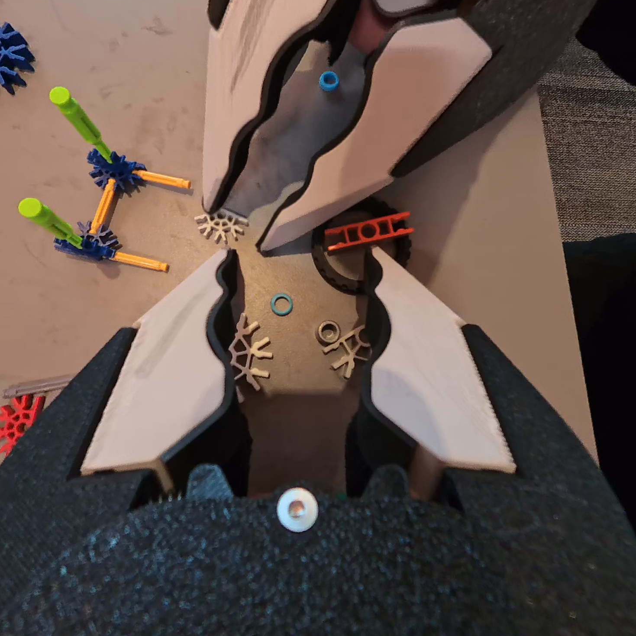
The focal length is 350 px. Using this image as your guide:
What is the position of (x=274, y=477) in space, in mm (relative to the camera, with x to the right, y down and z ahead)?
(-18, 62, 145)

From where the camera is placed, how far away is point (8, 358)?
0.439 feet

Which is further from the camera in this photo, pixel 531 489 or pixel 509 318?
pixel 509 318

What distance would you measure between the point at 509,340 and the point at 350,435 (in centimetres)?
8.5

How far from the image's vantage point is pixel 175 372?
7.9cm

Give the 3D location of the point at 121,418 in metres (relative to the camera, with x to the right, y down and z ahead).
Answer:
(-0.039, 0.019, 0.069)

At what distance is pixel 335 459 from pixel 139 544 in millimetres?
107

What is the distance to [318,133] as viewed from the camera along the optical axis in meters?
0.161

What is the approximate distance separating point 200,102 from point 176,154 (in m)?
0.029

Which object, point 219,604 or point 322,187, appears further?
point 322,187

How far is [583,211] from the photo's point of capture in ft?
3.341

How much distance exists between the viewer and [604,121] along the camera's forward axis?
106.1 cm

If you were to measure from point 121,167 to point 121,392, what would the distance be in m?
0.110

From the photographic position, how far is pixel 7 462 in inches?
2.44

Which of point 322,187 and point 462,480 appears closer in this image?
point 462,480

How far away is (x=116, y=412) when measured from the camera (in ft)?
0.230

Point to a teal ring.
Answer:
(281, 305)

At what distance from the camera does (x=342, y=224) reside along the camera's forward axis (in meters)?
0.158
